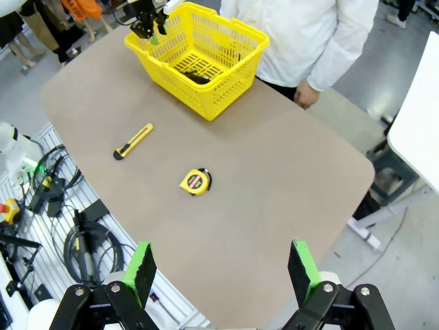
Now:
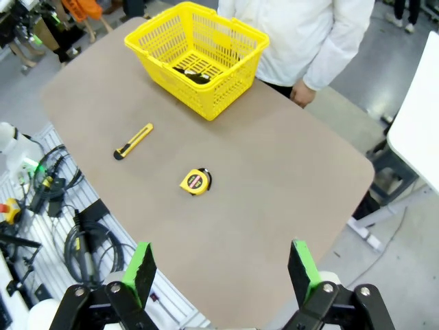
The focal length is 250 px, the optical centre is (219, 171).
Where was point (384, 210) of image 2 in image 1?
[384, 210]
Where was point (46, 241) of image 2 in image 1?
[45, 241]
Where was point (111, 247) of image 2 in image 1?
[111, 248]
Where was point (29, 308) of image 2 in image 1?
[29, 308]
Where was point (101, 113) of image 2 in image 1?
[100, 113]
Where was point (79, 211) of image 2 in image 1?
[79, 211]
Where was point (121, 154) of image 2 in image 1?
[121, 154]
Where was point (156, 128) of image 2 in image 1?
[156, 128]
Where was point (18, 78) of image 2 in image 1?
[18, 78]
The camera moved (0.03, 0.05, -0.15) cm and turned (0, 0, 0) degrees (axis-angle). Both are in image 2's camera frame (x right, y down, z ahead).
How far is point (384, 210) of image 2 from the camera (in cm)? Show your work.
In image 1: (384, 210)
Lens distortion: too large to triangulate
Depth ≈ 105.0 cm
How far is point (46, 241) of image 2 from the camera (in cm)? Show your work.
In image 1: (45, 241)
Lens distortion: too large to triangulate
Depth ≈ 73.4 cm
